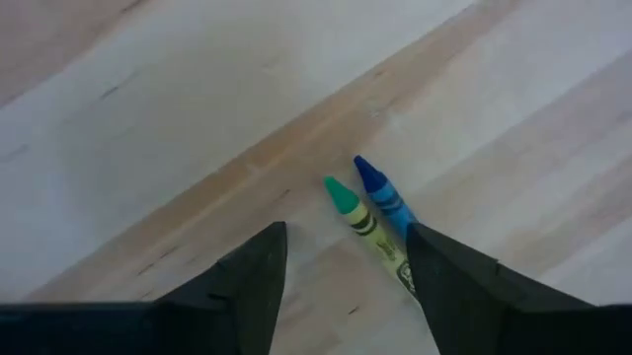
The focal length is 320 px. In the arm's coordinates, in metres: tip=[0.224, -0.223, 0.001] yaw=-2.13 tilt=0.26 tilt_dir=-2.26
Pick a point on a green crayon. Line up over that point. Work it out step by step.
Green crayon: at (355, 211)
Going straight down, the gripper lands at: (339, 223)
Offset right in the image: about 0.003 m
Offset up in the image: about 0.009 m
Image right, in the arm's axes = (cos(yaw), sin(yaw)) = (cos(-2.13), sin(-2.13)) = (-0.531, -0.848)
Image up, in the arm's axes = (-sin(yaw), cos(yaw)) = (0.848, -0.531)
Move = offset right * image right + offset up * image up = 0.003 * (-0.531, -0.848) + 0.009 * (0.848, -0.531) = (0.006, -0.007) m
Target = tip + move = (0.224, -0.223) + (0.006, -0.007) = (0.230, -0.230) m
Distance to move = sqrt(0.006^2 + (-0.007)^2) = 0.009 m
Lined up before moving (within 0.02 m)? 0.009 < 0.02, so yes
